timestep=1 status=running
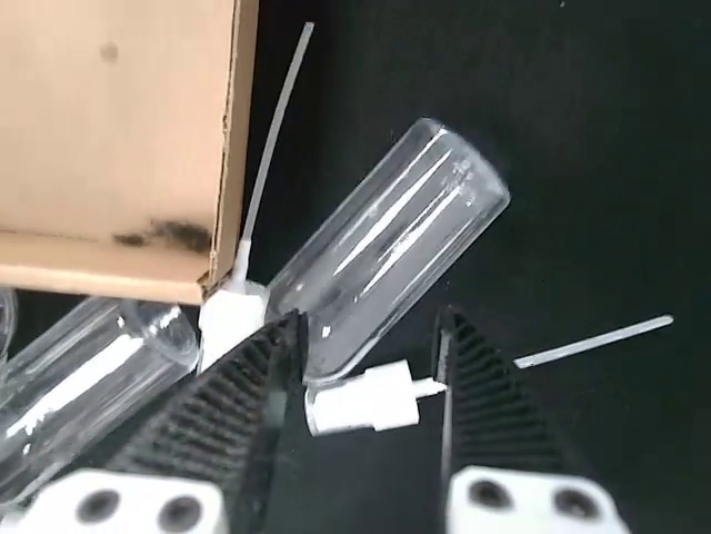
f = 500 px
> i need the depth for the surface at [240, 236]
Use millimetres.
About 188 mm.
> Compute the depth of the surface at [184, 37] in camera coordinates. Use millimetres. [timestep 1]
The surface at [184, 37] sits about 179 mm away.
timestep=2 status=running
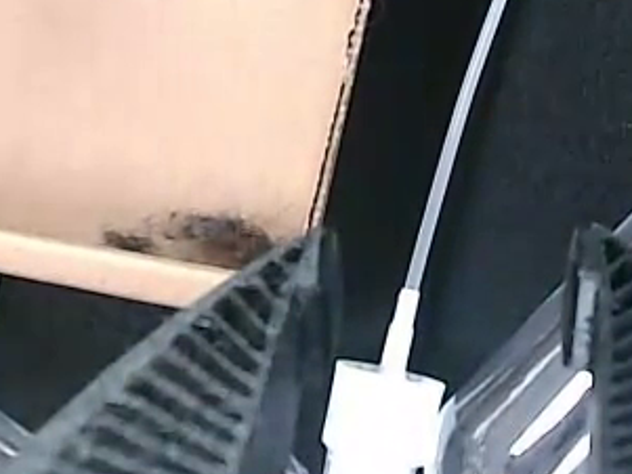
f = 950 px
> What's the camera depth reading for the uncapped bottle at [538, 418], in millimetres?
It's about 176 mm away.
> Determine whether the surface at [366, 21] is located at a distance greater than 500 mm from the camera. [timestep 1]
no
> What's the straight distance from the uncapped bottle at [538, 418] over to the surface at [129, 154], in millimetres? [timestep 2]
About 104 mm, straight-line.
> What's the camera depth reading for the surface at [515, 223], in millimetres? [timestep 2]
Around 211 mm.
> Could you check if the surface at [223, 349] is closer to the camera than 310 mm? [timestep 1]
yes
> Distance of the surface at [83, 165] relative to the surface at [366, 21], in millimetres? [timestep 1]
About 115 mm.
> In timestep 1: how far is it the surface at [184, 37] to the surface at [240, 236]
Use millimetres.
The distance is about 72 mm.
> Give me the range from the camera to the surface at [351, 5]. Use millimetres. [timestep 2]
Roughly 214 mm.
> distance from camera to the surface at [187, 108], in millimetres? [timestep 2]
Its depth is about 216 mm.
